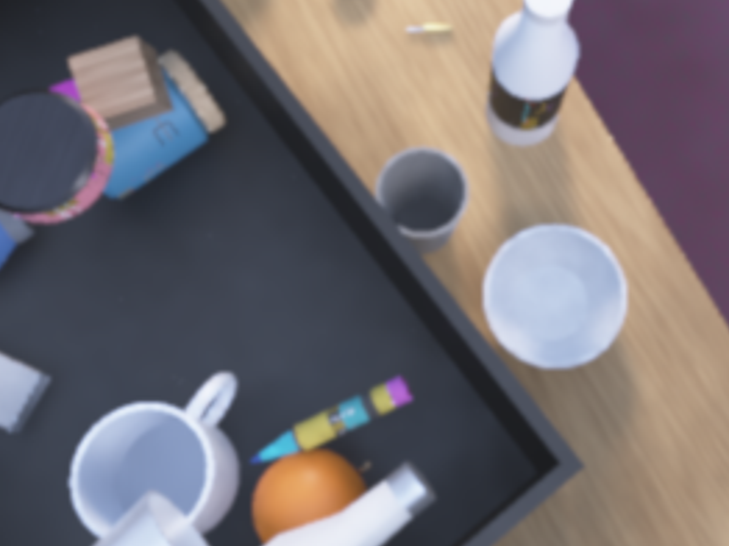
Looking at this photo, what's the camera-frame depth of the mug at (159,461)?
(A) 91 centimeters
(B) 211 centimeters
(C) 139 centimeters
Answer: (A) 91 centimeters
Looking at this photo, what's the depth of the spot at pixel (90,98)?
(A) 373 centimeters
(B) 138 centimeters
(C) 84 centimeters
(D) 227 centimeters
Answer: (C) 84 centimeters
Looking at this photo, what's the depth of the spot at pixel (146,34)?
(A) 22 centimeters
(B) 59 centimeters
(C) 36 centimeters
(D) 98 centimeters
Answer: (D) 98 centimeters
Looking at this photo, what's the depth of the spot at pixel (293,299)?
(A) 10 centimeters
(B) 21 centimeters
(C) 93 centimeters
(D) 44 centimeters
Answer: (C) 93 centimeters
